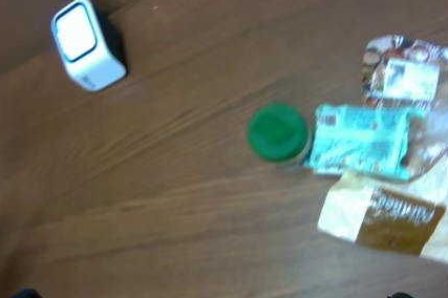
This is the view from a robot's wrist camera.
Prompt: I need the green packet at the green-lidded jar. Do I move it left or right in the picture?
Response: left

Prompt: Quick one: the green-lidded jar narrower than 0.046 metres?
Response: no

